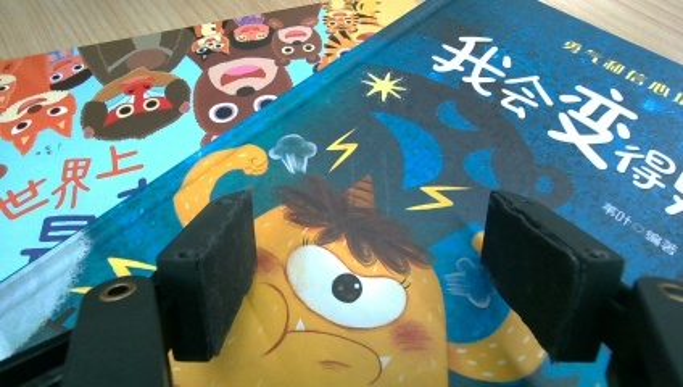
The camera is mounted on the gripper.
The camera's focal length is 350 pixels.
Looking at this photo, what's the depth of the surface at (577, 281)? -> 6.0cm
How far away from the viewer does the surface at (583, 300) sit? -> 6.0cm
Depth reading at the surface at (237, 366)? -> 9.0cm
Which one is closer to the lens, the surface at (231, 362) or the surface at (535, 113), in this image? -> The surface at (231, 362)
